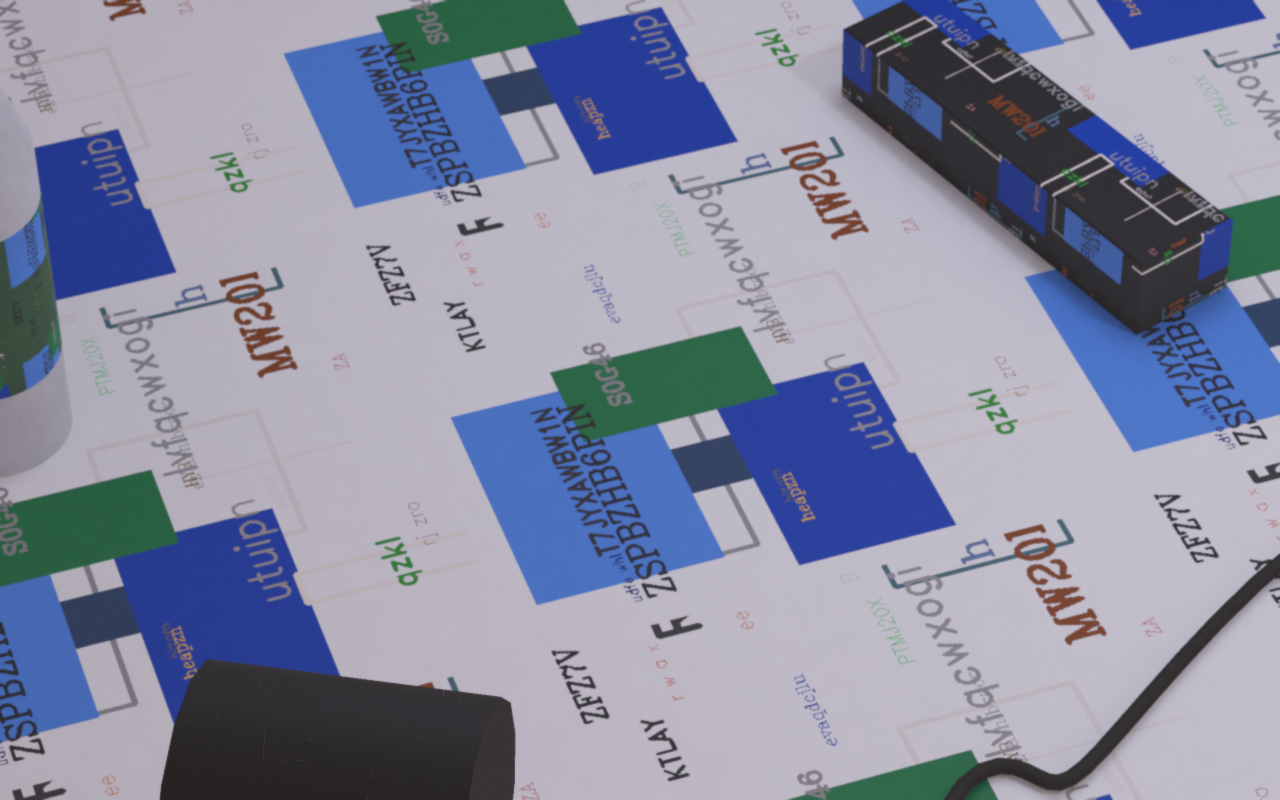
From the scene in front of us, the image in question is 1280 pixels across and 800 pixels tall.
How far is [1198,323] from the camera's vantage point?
1.724 metres

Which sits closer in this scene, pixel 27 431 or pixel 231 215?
pixel 27 431

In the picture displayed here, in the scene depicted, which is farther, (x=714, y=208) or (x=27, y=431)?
(x=714, y=208)

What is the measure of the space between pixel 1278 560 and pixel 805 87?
1.100 feet

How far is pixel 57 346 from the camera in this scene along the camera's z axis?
165.6 cm

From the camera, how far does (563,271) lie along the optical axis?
1.752 meters

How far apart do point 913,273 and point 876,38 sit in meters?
0.112

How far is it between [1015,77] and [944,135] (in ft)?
0.126

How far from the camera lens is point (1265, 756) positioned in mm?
1555

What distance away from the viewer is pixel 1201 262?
67.61 inches

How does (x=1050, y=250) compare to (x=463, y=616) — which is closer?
(x=463, y=616)

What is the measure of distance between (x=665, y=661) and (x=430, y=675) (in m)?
0.086

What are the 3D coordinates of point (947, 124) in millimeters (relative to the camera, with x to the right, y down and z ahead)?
(125, -112, 1770)

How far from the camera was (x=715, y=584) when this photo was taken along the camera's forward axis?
1.622 metres

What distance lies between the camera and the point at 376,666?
159.4cm

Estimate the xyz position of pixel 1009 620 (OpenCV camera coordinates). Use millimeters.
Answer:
(137, 82, 1606)

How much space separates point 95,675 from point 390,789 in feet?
1.933

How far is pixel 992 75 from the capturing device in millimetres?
1781

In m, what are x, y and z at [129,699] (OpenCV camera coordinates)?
(-0.186, 0.109, 1.583)

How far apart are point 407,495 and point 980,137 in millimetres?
283

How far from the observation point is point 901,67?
1786mm
